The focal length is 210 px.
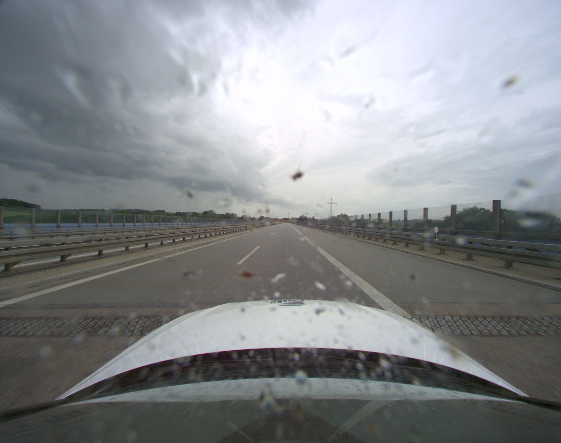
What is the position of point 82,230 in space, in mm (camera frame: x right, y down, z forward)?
(-21892, 1075, 22744)

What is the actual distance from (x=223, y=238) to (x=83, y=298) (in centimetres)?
1553

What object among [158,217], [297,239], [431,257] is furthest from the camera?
[158,217]

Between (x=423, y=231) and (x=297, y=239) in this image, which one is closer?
(x=423, y=231)

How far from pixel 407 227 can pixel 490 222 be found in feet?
17.6

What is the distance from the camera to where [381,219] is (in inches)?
701

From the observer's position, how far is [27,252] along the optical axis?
18.4ft

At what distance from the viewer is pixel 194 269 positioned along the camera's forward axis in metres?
6.75

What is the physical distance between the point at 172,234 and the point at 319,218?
41.9 m

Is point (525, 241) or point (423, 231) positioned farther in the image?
point (423, 231)

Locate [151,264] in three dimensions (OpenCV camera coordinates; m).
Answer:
(-4.97, 1.62, 7.85)

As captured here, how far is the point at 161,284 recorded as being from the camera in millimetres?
5176

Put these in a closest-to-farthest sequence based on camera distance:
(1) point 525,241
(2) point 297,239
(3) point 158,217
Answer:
1. (1) point 525,241
2. (2) point 297,239
3. (3) point 158,217

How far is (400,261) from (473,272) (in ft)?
6.67

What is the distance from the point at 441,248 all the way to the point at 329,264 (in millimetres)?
6811

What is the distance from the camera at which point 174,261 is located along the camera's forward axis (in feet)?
27.4

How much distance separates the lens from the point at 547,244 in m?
5.35

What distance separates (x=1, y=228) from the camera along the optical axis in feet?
53.3

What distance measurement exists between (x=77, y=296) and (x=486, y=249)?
36.5 feet

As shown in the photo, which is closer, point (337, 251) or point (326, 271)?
point (326, 271)

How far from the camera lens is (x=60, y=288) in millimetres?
4960

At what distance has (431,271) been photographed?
6.07 meters

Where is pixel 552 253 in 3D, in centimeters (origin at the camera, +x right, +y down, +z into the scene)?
(645, 79, 505)
